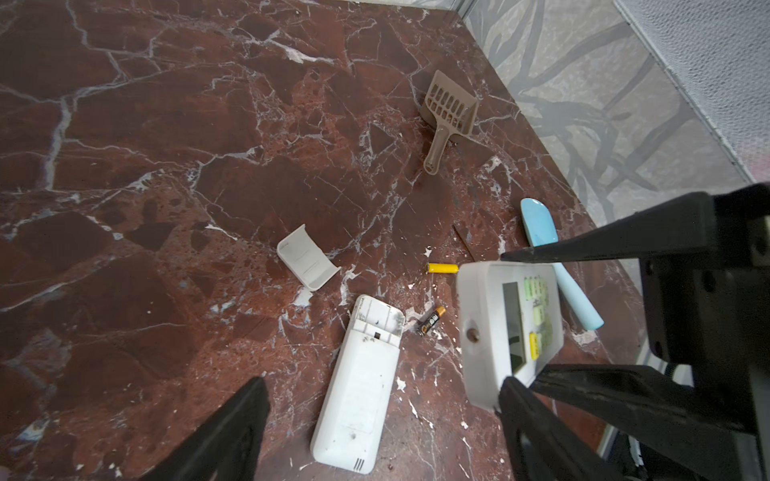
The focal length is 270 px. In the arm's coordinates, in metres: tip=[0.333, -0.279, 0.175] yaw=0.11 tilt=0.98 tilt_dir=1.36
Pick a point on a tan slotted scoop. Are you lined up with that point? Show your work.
Tan slotted scoop: pixel (447, 111)
Spot straight below the gripper: (298, 386)
Offset right in the picture ≈ 0.182 m
Offset up in the picture ≈ 0.363 m
Picture right, in the arm's axes = (cos(yaw), sin(yaw)) = (cos(0.11), sin(0.11)) = (0.994, 0.110)
Picture up, in the arm's axes = (-sin(yaw), cos(yaw)) = (-0.110, 0.994)
Move = offset right * picture right + offset up * picture up = 0.182 * (0.994, 0.110) + 0.363 * (-0.110, 0.994) = (0.141, 0.381) m
Target = tip + move = (0.333, -0.279) + (0.141, 0.381) = (0.474, 0.102) m
Distance to move = sqrt(0.141^2 + 0.381^2) = 0.406 m
Lined up (within 0.02 m)? 0.406 >= 0.02, so no
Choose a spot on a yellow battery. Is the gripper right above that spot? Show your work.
Yellow battery: pixel (434, 267)
Spot straight below the gripper: (298, 386)
Offset right in the picture ≈ 0.142 m
Offset up in the picture ≈ 0.116 m
Picture right, in the arm's axes = (cos(yaw), sin(yaw)) = (cos(0.11), sin(0.11)) = (0.994, 0.110)
Picture up, in the arm's axes = (-sin(yaw), cos(yaw)) = (-0.110, 0.994)
Move = offset right * picture right + offset up * picture up = 0.142 * (0.994, 0.110) + 0.116 * (-0.110, 0.994) = (0.128, 0.131) m
Target = tip + move = (0.333, -0.279) + (0.128, 0.131) = (0.461, -0.148) m
Distance to move = sqrt(0.128^2 + 0.131^2) = 0.183 m
Lined up (within 0.02 m)? 0.183 >= 0.02, so no
